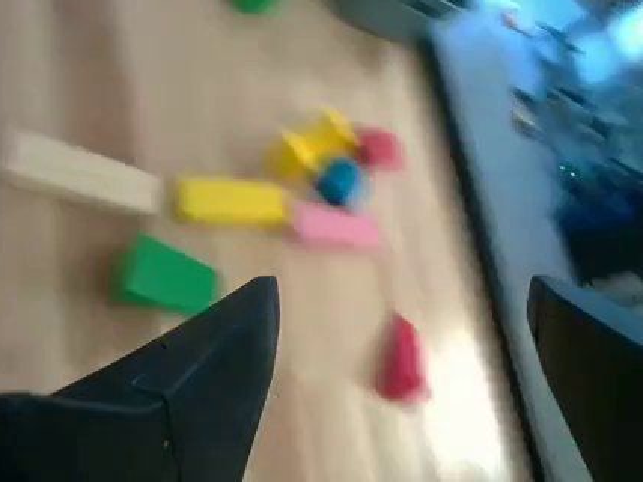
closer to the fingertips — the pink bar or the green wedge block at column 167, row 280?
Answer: the green wedge block
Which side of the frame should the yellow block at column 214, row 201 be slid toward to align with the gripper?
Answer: right
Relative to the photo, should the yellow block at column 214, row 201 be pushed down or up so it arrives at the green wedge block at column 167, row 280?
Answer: down
